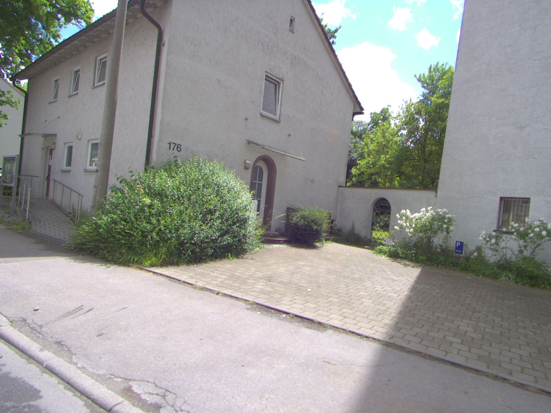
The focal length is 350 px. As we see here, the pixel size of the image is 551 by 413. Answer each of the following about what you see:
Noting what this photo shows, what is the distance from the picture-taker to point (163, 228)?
6903 mm

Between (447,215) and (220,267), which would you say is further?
(447,215)

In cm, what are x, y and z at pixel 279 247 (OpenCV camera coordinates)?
(11, 121, 1060)

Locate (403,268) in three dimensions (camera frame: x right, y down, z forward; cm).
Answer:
(347, 162, 924)

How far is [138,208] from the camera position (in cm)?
719

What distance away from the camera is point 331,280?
6.80 metres

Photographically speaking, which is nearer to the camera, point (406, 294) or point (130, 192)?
point (406, 294)

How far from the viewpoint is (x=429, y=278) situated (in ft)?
26.7

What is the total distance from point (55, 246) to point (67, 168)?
7064 mm

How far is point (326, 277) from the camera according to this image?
715 centimetres

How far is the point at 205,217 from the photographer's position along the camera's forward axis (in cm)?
772

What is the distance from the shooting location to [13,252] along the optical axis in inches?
263

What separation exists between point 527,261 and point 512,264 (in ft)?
3.29

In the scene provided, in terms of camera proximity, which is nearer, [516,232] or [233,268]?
[233,268]

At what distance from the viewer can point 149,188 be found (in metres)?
7.69

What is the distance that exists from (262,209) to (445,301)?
24.5 ft

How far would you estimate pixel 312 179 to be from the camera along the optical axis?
13.9 metres

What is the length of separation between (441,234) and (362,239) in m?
3.29

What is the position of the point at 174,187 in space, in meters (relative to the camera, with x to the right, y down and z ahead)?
(-2.16, -0.40, 7.66)

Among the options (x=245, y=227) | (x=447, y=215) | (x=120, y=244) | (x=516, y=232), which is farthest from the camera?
(x=447, y=215)

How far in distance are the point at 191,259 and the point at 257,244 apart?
2.99 m

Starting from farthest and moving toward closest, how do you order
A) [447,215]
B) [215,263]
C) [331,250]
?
[331,250] → [447,215] → [215,263]

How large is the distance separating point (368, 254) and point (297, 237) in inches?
95.7
